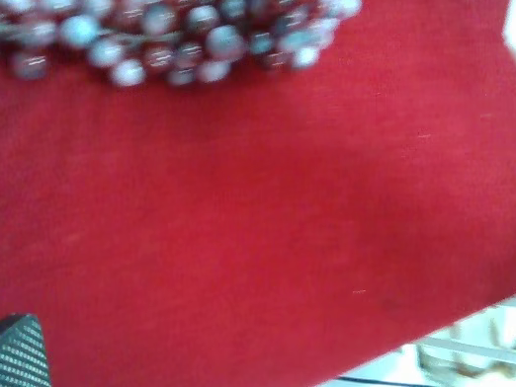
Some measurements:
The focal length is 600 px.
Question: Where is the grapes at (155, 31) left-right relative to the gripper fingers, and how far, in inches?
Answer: Left by 2.9 inches

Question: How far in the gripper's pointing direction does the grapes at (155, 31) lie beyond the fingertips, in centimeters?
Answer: About 28.5 centimeters

